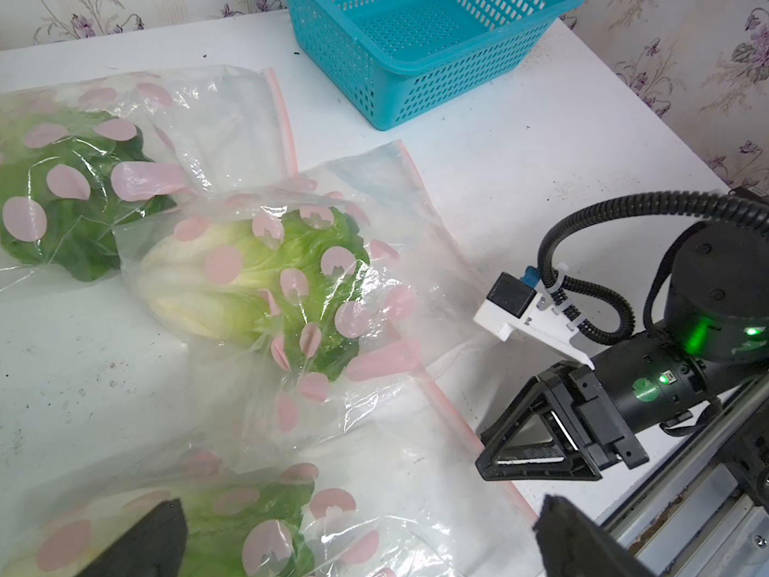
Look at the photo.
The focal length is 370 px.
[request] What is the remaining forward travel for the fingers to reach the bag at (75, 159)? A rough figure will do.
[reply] 20 cm
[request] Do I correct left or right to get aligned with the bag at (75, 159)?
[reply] Left
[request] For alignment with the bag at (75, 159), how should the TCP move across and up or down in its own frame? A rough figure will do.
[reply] Left 19 cm, then up 6 cm
